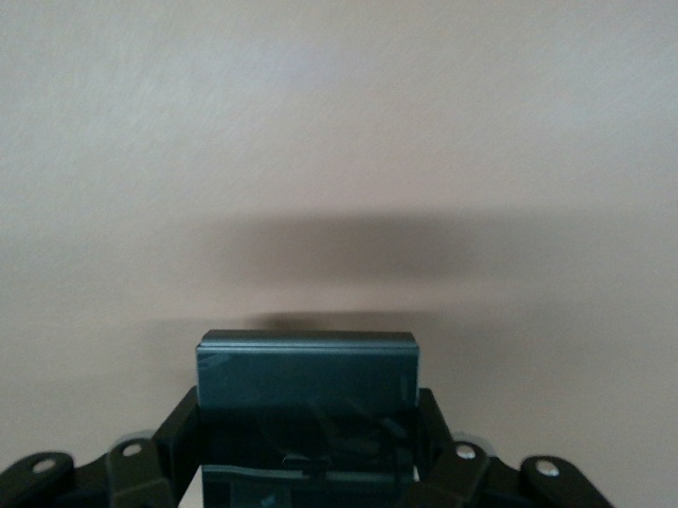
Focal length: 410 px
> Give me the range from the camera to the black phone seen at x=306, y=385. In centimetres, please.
13.4
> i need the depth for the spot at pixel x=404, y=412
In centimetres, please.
13.6
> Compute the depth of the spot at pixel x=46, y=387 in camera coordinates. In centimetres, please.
18.3
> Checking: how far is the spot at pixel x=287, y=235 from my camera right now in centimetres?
17.9
